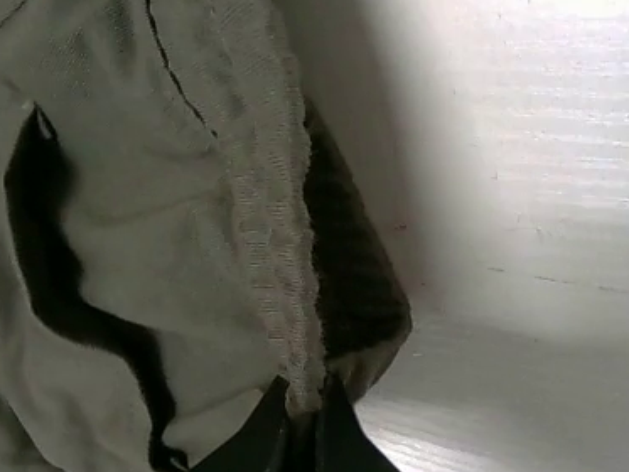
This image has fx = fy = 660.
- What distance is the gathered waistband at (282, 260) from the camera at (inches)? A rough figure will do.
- Approximately 5 inches.
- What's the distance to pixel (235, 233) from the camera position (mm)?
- Roughly 165 millimetres from the viewpoint.
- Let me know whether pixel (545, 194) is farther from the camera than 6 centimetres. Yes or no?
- Yes
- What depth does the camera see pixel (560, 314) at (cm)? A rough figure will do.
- The depth is 13 centimetres.
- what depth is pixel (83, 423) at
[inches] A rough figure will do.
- About 10 inches from the camera.
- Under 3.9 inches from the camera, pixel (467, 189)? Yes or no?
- No
